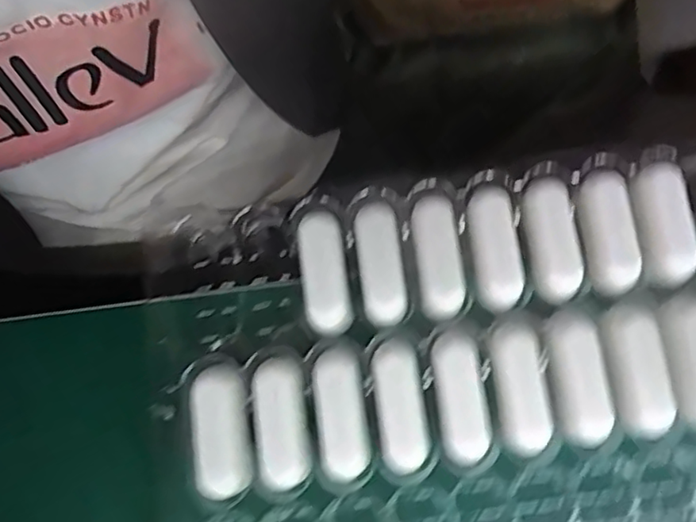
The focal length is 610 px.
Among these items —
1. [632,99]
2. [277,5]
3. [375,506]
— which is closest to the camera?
[277,5]

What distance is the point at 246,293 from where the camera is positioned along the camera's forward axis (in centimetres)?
34.3

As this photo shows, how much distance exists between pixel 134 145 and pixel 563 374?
27.3cm

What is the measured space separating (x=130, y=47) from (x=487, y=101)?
30.81 inches

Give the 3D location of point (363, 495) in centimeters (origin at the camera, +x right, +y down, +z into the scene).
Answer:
(0.8, 12.1, 31.6)

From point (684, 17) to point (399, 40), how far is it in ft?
1.452

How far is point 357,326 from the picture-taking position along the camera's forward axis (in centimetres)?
32.5

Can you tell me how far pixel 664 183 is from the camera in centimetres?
31.3

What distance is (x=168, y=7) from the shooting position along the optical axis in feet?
0.878

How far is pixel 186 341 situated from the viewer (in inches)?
13.24

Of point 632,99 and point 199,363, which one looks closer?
point 199,363

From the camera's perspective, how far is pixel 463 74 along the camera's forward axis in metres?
0.982

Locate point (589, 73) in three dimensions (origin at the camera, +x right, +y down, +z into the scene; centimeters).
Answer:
(38.6, -30.1, 95.8)

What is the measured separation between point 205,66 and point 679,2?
2.922ft

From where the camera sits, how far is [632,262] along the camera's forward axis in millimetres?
309

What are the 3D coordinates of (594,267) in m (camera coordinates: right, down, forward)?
(0.130, 0.004, 0.316)

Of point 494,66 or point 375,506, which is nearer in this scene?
point 375,506

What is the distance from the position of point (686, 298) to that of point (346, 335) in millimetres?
178

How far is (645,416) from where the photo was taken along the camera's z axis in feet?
0.957

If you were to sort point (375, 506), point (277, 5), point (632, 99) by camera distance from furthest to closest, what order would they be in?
point (632, 99) → point (375, 506) → point (277, 5)

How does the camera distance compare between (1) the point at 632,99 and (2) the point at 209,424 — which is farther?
(1) the point at 632,99

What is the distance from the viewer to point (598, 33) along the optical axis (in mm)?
952

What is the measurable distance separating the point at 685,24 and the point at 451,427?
89.8 centimetres
